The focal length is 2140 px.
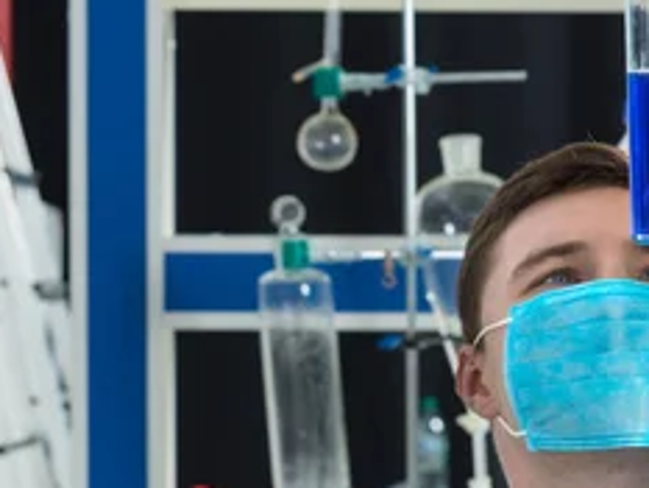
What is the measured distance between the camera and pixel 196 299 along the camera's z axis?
2.70m

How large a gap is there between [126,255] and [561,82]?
260 centimetres

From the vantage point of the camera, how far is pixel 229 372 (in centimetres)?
504

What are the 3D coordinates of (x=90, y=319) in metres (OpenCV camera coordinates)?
(-0.29, 0.09, 2.69)

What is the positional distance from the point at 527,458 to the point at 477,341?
0.14 metres

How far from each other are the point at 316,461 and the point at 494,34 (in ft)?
8.21

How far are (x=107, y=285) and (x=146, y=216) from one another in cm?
10

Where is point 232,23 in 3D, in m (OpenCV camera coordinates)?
(-0.21, -0.51, 5.04)

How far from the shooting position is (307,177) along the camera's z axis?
508 cm

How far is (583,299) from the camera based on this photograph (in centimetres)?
151

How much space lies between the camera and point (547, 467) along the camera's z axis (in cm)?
155

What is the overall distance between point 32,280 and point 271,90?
873 millimetres

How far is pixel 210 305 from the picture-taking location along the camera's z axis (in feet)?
8.87

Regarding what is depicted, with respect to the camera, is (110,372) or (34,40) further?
(34,40)

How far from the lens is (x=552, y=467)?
60.9 inches

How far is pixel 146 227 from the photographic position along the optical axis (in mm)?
2683

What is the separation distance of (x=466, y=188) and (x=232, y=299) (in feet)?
1.13

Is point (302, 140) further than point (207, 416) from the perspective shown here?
No

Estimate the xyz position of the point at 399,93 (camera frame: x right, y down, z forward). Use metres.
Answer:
(0.17, -0.34, 4.84)

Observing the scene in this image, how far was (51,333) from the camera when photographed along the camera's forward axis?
4551 millimetres

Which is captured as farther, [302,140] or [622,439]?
[302,140]

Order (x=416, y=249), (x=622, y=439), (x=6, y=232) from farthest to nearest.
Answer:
(x=6, y=232)
(x=416, y=249)
(x=622, y=439)

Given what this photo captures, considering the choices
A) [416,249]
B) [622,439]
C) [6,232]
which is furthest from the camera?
[6,232]
